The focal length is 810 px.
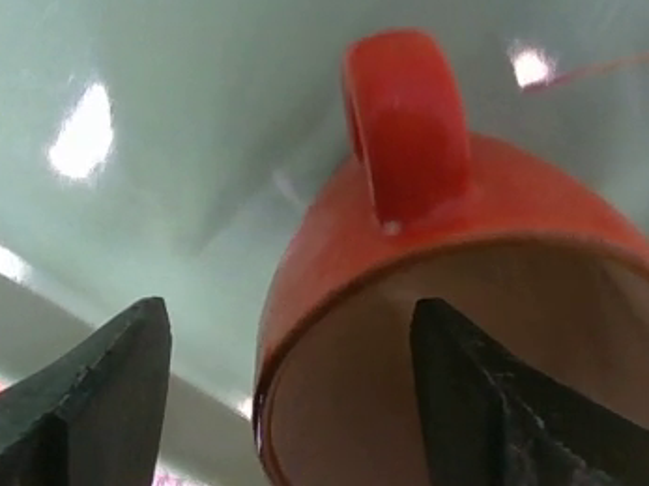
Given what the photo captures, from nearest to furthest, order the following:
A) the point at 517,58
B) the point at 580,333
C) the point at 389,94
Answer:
the point at 389,94 < the point at 580,333 < the point at 517,58

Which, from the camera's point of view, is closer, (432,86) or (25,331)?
(432,86)

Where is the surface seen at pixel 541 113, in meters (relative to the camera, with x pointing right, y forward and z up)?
(0.040, 0.151, 0.024)

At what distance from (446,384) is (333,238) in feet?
0.09

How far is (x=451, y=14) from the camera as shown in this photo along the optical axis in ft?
0.46

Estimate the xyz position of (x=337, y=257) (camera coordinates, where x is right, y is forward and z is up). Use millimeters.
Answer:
(2, 108, -2)

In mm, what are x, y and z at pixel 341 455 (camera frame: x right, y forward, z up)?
(2, 127, -33)

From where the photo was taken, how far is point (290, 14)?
0.448 ft

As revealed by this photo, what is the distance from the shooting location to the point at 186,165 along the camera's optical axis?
152 mm

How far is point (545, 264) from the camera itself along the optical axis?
120 mm

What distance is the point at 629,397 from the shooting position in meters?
0.12

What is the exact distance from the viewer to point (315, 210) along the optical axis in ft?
0.43

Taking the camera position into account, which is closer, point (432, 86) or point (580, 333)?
point (432, 86)

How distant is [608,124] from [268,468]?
0.09m

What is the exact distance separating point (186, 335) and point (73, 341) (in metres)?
0.02

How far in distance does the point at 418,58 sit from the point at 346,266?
28mm

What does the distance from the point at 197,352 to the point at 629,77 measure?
4.11 inches

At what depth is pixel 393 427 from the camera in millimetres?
132

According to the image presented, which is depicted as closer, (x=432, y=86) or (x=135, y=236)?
(x=432, y=86)

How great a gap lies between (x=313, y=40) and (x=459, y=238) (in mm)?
56

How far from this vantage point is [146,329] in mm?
129

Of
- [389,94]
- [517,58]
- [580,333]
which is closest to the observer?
[389,94]

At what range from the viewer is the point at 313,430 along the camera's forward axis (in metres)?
0.12
